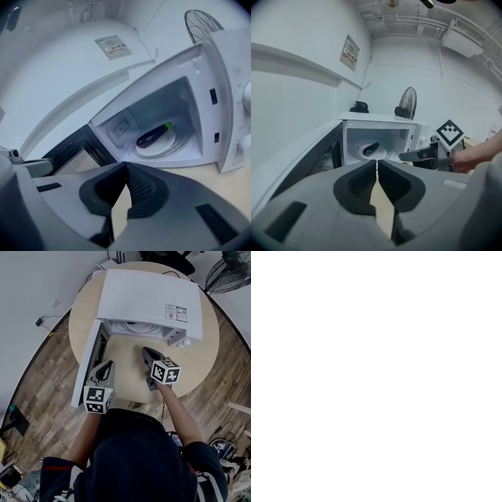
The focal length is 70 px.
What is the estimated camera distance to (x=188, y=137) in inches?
7.76

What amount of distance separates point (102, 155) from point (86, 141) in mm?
84

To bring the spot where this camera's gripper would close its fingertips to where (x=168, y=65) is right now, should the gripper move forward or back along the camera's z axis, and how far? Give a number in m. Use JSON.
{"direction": "back", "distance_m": 0.024}

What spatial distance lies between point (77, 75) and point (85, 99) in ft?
1.16

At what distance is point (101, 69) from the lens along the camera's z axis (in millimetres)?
850

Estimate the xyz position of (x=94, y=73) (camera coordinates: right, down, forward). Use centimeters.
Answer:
(-41.6, -69.7, 83.0)

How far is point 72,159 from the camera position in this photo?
213 mm

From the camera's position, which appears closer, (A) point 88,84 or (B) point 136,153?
(B) point 136,153

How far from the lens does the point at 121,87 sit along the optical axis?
3.615ft

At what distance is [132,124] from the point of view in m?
0.46

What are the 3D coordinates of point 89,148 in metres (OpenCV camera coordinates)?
(-0.134, 0.087, 0.254)

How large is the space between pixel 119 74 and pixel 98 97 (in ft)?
1.67

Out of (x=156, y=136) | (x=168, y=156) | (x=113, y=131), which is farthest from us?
(x=113, y=131)

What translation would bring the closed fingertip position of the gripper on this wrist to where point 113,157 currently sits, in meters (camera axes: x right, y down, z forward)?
(-0.043, 0.080, 0.191)

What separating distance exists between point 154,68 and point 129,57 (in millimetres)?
1322

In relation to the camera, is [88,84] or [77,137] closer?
[77,137]

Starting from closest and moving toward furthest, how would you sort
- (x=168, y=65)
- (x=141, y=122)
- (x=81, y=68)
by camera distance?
(x=168, y=65)
(x=141, y=122)
(x=81, y=68)

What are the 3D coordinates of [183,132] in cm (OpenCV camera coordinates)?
(20.7, 2.7, 22.6)

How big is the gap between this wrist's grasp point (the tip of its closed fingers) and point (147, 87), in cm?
12.8

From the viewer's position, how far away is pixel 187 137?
0.20 metres

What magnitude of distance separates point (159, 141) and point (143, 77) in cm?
22.4

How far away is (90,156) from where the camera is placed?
0.26 meters

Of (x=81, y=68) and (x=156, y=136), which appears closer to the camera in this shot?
(x=156, y=136)

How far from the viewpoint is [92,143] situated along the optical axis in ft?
0.84

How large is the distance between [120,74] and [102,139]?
1.17 meters

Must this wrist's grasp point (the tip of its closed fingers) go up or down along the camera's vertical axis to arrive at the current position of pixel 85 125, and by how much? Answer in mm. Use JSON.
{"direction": "up", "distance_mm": 55}

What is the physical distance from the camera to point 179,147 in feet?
0.64
